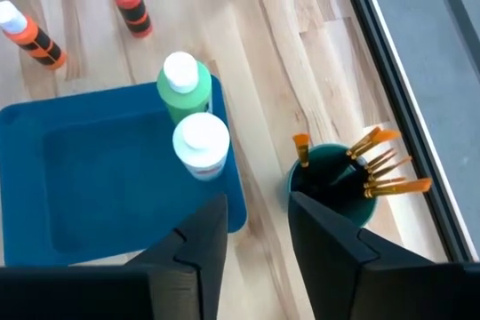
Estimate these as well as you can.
[request] Relative to my fingertips, how far to the side is the small bottle at 183,79 in millimeters? Use a full sentence.
[reply] Measured sideways from the fingers, the position of the small bottle at 183,79 is 54 millimetres to the left.
[request] How far forward until the jaws are level with the small bottle at 183,79 in millimeters? Use a full sentence.
[reply] The forward offset of the small bottle at 183,79 from the gripper's fingertips along the gripper's pointing direction is 147 millimetres.
[request] Vertical misalignment, gripper frame, to the small bottle at 183,79: how much and which way in millimeters? Use a full sentence.
[reply] The gripper's vertical error to the small bottle at 183,79, expressed in its own frame, is 32 millimetres up.
